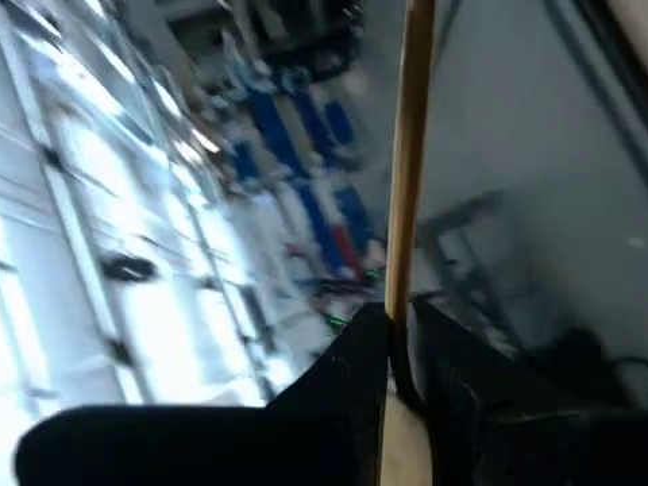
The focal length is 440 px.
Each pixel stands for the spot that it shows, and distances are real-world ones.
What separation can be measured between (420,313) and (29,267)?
312.3 cm

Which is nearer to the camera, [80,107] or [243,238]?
[80,107]

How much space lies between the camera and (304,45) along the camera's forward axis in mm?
4044

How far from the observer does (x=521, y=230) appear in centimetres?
254.2

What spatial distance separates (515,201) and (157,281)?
8.819 feet

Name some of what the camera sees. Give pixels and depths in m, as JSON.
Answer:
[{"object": "slim gold spoon", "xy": [404, 177], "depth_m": 0.089}]

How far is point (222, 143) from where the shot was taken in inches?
183.63

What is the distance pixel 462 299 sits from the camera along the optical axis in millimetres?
2748

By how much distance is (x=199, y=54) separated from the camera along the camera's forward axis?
459.2 centimetres

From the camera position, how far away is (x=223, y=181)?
4.674 m

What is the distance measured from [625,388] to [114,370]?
9.905ft

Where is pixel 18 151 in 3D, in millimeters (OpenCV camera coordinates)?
(-1885, -564, 2889)

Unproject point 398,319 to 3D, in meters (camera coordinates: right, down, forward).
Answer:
(0.016, 0.016, 0.093)

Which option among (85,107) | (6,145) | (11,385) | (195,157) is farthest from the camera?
(195,157)

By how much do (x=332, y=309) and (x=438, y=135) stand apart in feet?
5.704

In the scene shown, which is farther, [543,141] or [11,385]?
[11,385]

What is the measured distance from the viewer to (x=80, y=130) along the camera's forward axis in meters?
3.406

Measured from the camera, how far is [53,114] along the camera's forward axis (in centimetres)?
322.6
